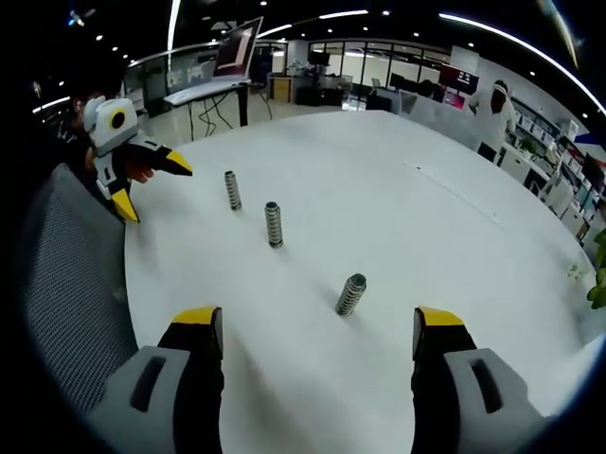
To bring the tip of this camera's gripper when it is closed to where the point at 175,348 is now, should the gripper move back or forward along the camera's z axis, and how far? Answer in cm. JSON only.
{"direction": "back", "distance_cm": 7.1}

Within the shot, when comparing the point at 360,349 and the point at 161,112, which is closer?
the point at 360,349

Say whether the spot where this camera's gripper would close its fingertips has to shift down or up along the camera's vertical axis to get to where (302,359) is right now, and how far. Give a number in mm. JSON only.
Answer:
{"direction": "down", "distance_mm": 54}

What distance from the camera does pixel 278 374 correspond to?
0.131 m

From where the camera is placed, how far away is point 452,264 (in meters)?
0.221

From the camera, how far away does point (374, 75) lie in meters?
3.848

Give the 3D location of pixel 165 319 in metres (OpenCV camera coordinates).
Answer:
(-0.151, 0.099, 0.150)

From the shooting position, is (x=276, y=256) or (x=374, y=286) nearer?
(x=374, y=286)

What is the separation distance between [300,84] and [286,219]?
500.1cm

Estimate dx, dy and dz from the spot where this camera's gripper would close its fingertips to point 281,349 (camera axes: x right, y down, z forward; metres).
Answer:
(-0.029, 0.047, 0.023)

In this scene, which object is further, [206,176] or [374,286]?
[206,176]

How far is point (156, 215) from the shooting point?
0.861ft

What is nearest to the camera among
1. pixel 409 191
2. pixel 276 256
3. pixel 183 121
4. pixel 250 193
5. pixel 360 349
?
pixel 360 349

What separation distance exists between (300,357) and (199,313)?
10.4 cm

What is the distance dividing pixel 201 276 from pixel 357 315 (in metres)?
0.171

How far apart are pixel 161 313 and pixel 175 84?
544.2 cm

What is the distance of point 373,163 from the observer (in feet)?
1.387

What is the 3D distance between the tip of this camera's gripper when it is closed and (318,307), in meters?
0.058

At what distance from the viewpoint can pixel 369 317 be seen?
17.4cm

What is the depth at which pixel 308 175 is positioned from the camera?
0.360m

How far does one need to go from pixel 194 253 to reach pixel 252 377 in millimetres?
160

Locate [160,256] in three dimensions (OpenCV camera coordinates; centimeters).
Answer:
(-19.7, 4.3, 20.6)

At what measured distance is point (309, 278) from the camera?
0.673 feet

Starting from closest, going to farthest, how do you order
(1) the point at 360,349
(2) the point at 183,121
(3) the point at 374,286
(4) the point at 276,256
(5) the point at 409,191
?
1. (1) the point at 360,349
2. (3) the point at 374,286
3. (4) the point at 276,256
4. (5) the point at 409,191
5. (2) the point at 183,121

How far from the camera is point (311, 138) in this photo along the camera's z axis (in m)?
0.513

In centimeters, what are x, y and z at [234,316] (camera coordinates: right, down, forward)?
(-7.3, 8.9, 16.7)

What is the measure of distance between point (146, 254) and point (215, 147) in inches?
14.10
